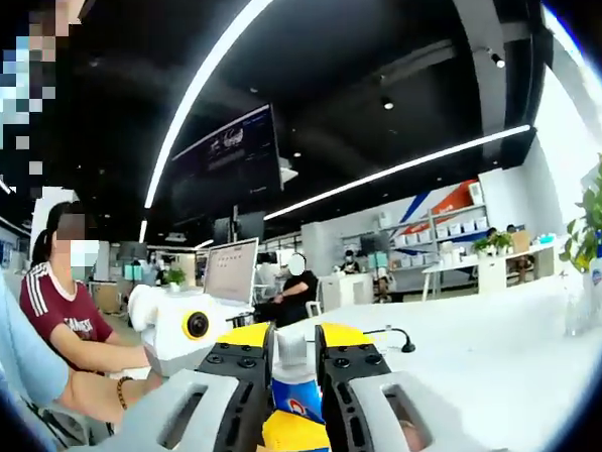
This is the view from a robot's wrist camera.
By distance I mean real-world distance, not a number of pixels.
Measure the straight-line distance from pixel x=474, y=179 to pixel x=373, y=216. No need to be exact. -> 2.9 meters
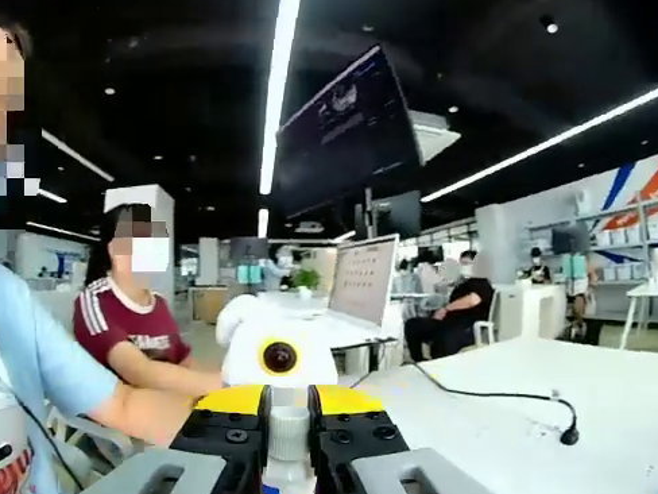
Measure the straight-line distance from pixel x=317, y=57 to pixel x=153, y=62. No need to be exact. -> 1.6 meters
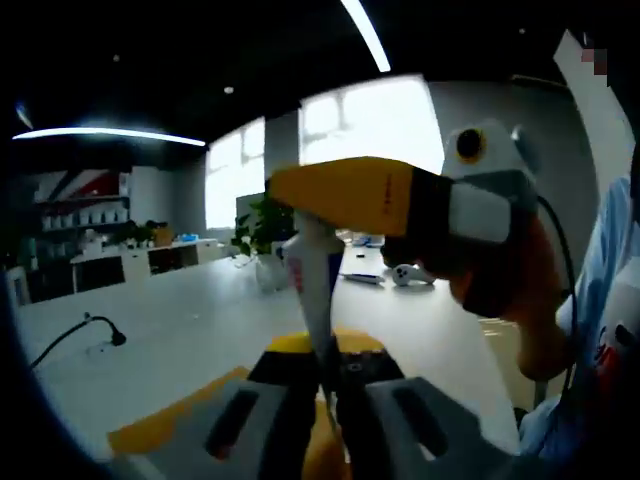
Measure the straight-line distance from pixel x=160, y=195 to pixel x=425, y=106. No need to be exact. -> 5.4 meters
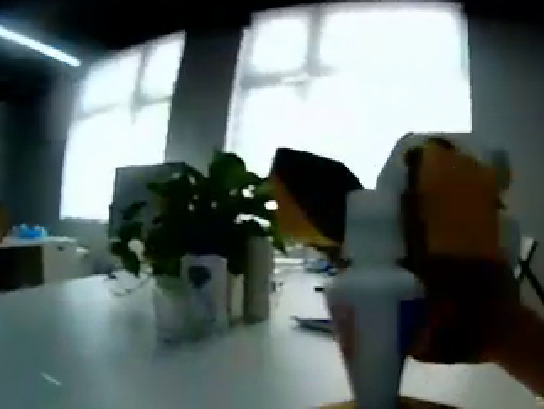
Measure the straight-line distance from pixel x=145, y=105 to pixel x=265, y=391. No need to be exact. -> 3.2 meters
